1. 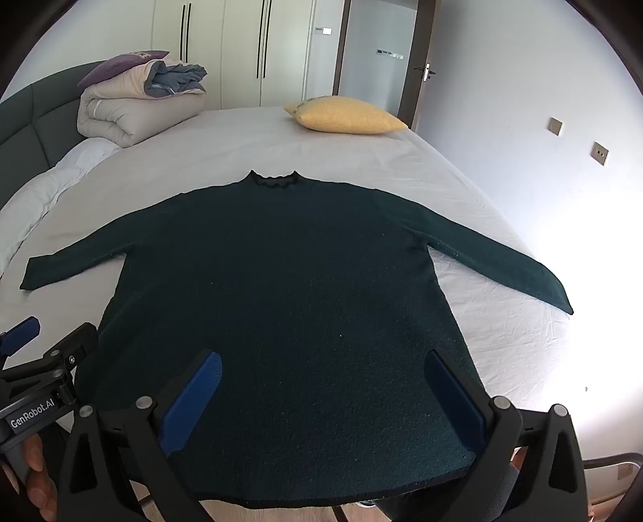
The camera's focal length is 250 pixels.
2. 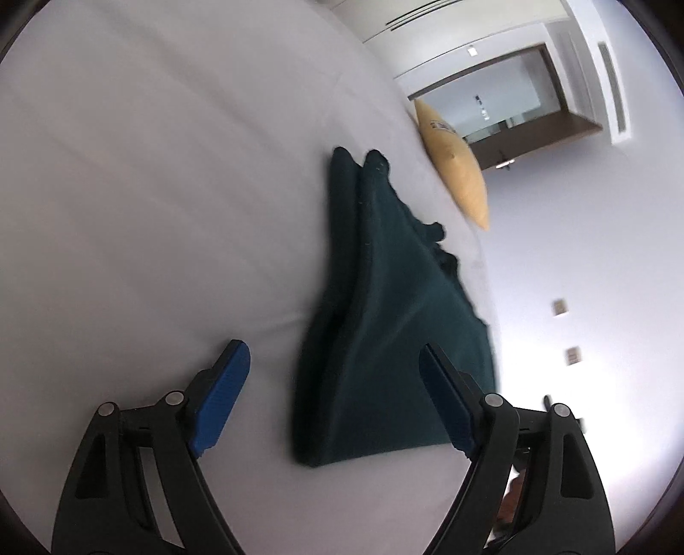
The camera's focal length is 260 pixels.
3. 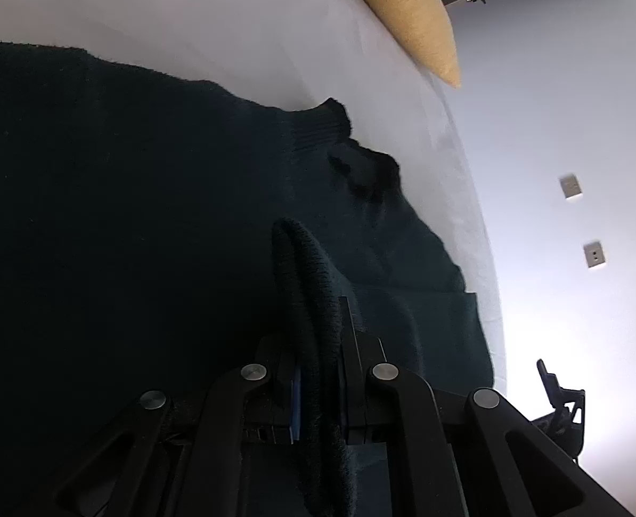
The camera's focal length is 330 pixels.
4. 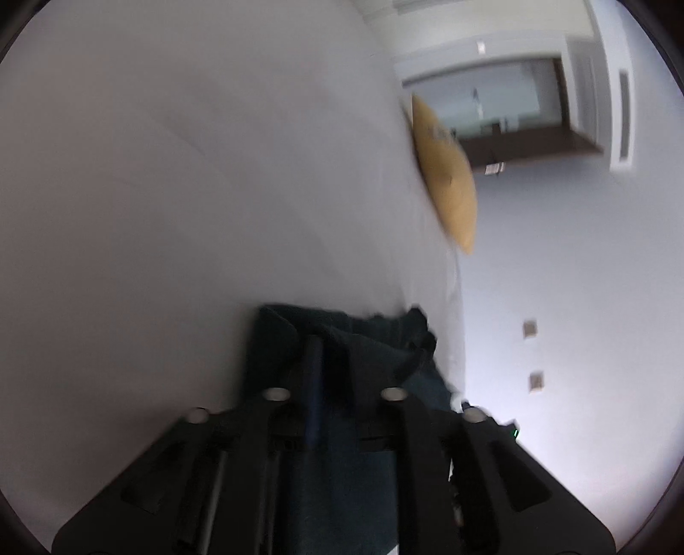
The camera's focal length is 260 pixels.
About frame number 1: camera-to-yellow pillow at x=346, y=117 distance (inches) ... 34.0
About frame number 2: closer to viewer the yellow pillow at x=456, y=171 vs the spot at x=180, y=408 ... spot at x=180, y=408
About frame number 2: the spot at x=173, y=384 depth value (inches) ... 3.7
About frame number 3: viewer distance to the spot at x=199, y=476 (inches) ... 1.8
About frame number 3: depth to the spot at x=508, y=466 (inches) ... 1.8
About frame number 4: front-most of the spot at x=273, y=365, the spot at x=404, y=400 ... spot at x=404, y=400
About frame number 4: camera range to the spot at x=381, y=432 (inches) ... 2.7
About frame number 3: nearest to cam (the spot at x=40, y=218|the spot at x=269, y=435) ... spot at x=269, y=435
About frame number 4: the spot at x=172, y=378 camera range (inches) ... 3.5
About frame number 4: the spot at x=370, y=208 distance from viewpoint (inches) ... 11.8
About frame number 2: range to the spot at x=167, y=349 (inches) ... 3.8
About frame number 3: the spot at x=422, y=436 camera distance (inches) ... 2.2
